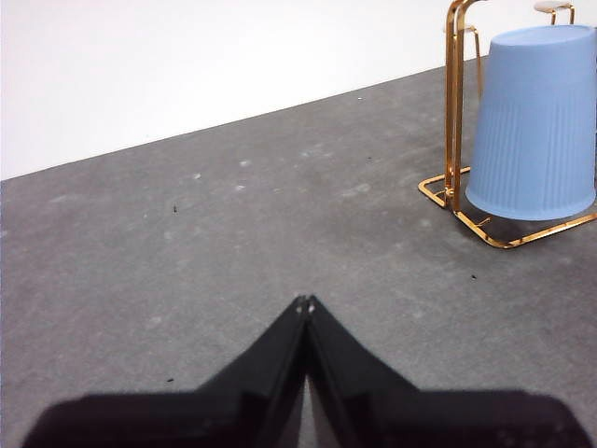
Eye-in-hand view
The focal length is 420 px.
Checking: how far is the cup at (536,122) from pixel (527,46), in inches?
About 1.7 inches
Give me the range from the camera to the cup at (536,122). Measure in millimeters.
About 255 millimeters
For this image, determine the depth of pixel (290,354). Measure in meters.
About 0.097 meters
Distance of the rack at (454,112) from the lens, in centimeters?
About 34.1 centimeters
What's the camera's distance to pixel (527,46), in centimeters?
About 24.0 centimeters
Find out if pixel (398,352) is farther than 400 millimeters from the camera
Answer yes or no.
No
